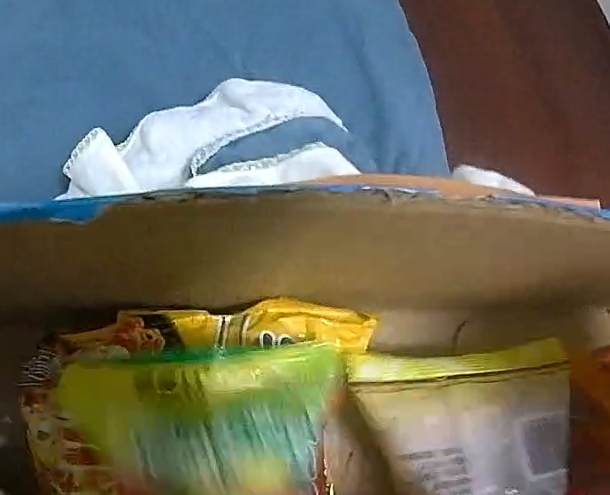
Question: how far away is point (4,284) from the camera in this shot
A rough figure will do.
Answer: 11 cm

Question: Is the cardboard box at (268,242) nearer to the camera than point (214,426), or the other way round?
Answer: The cardboard box at (268,242)

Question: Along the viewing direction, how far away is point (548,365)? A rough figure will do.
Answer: 19 cm

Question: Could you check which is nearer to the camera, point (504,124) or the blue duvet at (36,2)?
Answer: The blue duvet at (36,2)

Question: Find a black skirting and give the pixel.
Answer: No black skirting visible

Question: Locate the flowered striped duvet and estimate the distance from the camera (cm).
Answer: Not visible

